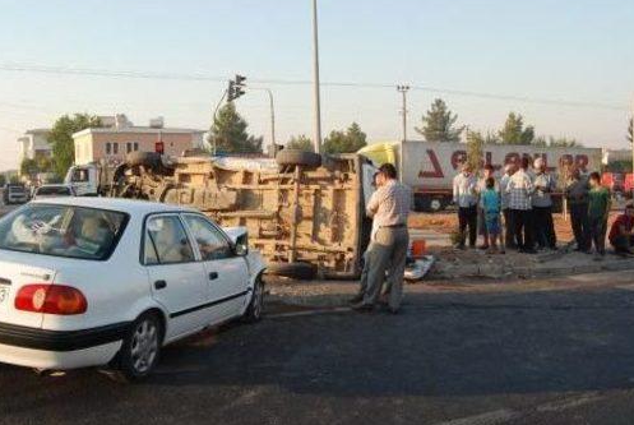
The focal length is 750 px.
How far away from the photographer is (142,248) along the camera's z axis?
19.1 ft

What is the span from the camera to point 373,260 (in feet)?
29.3

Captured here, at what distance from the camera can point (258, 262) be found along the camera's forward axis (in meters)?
8.19

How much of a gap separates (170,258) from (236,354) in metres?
1.19

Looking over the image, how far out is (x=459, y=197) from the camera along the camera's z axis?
14.6 m

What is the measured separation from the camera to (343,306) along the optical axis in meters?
9.45

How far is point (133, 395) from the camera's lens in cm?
549

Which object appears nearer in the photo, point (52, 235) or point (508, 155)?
point (52, 235)

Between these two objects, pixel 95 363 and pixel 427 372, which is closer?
pixel 95 363

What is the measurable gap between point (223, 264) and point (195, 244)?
0.49 metres

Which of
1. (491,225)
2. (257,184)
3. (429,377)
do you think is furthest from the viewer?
(491,225)

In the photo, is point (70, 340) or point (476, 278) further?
point (476, 278)

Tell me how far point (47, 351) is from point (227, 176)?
24.1 feet

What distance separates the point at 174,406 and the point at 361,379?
1.58 meters

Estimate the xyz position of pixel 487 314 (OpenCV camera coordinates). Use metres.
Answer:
(2.03, 1.21, 9.04)

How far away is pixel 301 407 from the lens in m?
5.34

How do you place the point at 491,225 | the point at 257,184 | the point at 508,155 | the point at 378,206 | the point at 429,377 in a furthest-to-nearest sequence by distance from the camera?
the point at 508,155 → the point at 491,225 → the point at 257,184 → the point at 378,206 → the point at 429,377

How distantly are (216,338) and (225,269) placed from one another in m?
0.80

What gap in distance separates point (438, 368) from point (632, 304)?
15.1 feet

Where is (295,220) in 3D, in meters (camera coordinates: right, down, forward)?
(-0.33, 0.12, 11.41)

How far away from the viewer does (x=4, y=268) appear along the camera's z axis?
203 inches

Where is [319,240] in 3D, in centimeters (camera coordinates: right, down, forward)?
(4, 43, 1143)

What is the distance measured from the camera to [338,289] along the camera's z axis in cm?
1049
